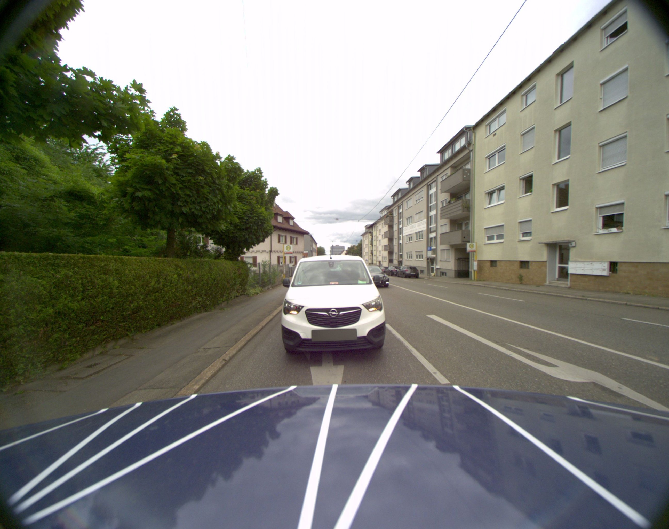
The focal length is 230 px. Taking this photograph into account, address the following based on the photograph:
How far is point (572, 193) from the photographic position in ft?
40.8

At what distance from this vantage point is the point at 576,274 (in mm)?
12203

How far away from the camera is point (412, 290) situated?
47.1ft

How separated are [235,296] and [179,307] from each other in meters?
3.82

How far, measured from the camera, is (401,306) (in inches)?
350

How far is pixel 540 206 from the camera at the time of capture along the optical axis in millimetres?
14304

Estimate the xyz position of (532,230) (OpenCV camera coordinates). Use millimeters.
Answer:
(12609, -2325, 15066)

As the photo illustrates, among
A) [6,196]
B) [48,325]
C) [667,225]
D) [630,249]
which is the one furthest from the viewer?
[630,249]

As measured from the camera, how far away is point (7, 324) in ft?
8.77

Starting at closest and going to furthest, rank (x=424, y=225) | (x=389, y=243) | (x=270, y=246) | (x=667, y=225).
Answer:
(x=667, y=225)
(x=270, y=246)
(x=424, y=225)
(x=389, y=243)

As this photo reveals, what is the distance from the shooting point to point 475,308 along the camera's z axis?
850cm

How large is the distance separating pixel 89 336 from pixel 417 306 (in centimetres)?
859

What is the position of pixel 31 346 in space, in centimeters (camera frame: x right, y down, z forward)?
(-379, 99, 293)

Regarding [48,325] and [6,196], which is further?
[6,196]

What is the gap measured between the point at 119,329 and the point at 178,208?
2.72 metres

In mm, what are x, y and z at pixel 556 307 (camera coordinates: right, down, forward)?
(7986, 1467, 8497)

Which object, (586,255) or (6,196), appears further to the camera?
(586,255)

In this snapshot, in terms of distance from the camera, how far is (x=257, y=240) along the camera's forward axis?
33.4 ft

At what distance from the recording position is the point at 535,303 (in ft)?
31.2

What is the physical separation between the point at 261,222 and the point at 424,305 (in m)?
7.35

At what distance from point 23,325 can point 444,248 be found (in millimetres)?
28538

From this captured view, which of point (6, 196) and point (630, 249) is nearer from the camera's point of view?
point (6, 196)

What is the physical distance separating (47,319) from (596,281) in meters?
18.4
